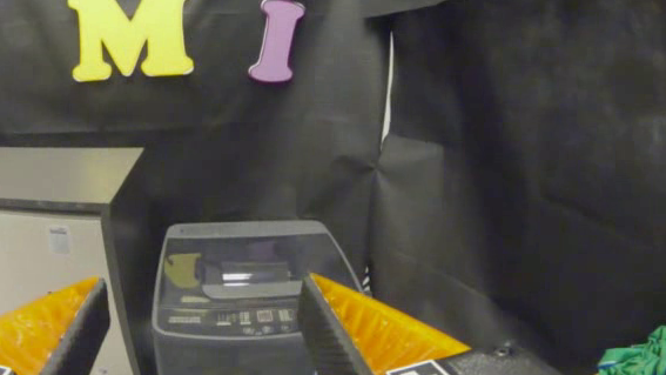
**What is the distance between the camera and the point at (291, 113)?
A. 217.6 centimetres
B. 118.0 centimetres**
B. 118.0 centimetres

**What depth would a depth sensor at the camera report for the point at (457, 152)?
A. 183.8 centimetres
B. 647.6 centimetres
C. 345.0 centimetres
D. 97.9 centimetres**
D. 97.9 centimetres

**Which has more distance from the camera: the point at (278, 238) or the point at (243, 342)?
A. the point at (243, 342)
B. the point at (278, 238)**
B. the point at (278, 238)

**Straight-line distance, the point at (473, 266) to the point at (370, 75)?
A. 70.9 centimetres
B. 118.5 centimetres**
A. 70.9 centimetres

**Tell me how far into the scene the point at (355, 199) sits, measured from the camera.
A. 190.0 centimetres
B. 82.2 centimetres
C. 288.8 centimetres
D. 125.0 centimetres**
D. 125.0 centimetres

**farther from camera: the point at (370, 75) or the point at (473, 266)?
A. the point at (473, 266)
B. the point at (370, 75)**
B. the point at (370, 75)

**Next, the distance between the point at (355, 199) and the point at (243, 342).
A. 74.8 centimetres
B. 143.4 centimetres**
A. 74.8 centimetres

